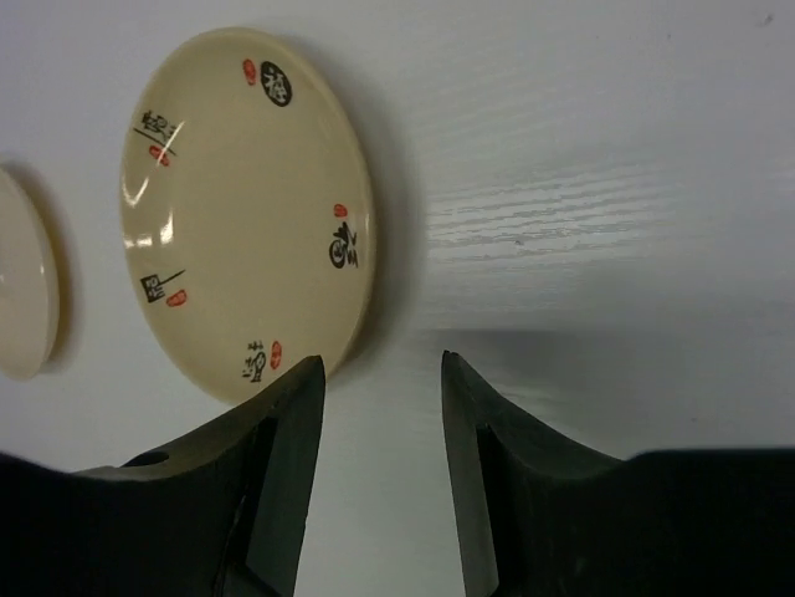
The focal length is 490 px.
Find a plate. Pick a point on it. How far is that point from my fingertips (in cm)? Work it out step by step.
Where the fingertips would meet: pixel (382, 365), depth ≈ 14.9 cm
Plate: pixel (29, 276), depth ≈ 33.0 cm
Ahead = object depth - fingertip depth = 33.0 - 14.9 = 18.1 cm
Right of the fingertips ≈ -24.7 cm
Down from the fingertips ≈ -3.7 cm
Total distance = sqrt(ahead^2 + right^2 + down^2) = sqrt(18.1^2 + (-24.7)^2 + (-3.7)^2) = 30.8 cm
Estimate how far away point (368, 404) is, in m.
0.196
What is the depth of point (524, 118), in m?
0.148
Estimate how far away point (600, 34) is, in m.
0.133
